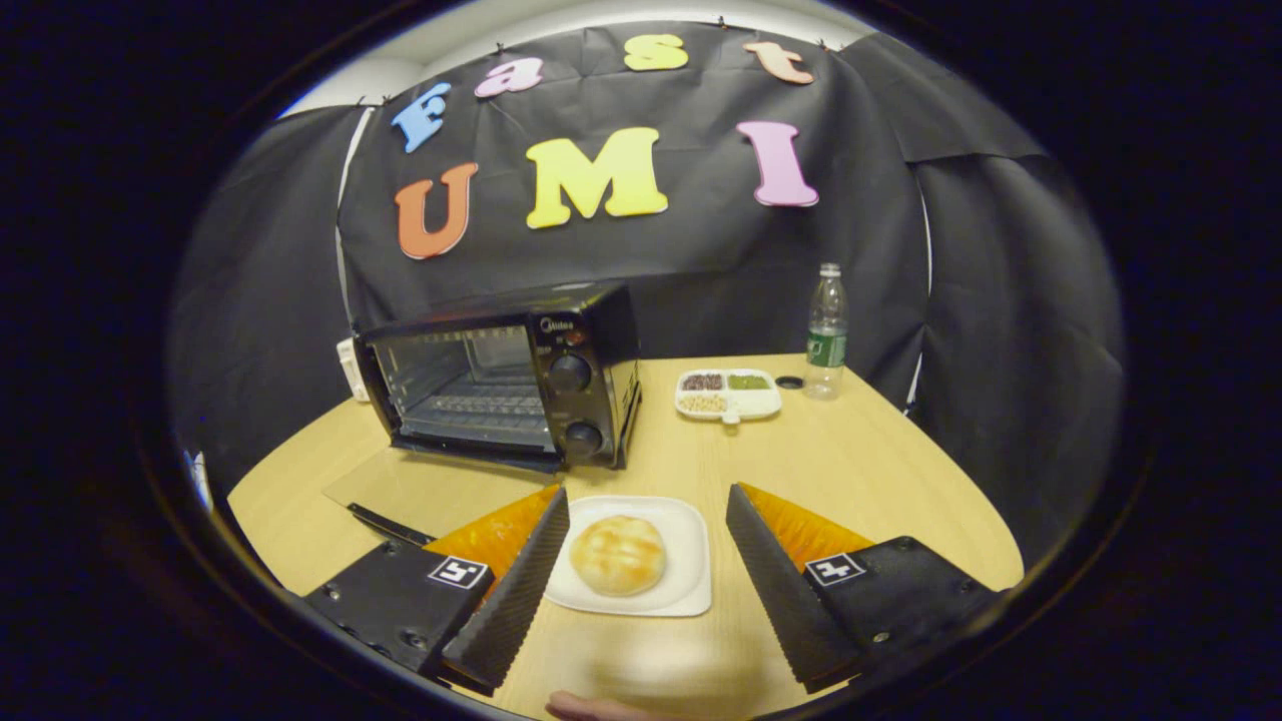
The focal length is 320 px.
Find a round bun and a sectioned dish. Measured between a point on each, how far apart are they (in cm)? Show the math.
Round bun: at (617, 554), depth ~ 18.9 cm
Sectioned dish: at (728, 395), depth ~ 47.4 cm
Difference across the image ~ 18.0 cm
Depth difference = 47.4 - 18.9 = 28.5 cm
Total distance = sqrt(difference across the image**2 + depth difference**2) = sqrt(18.0**2 + 28.5**2) = 33.7 cm
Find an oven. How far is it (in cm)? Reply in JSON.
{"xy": [500, 377], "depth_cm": 50.5}
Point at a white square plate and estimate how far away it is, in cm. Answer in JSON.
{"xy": [692, 560], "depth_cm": 21.3}
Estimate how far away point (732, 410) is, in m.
0.429
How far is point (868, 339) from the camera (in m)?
0.713
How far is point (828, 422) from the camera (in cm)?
39.0
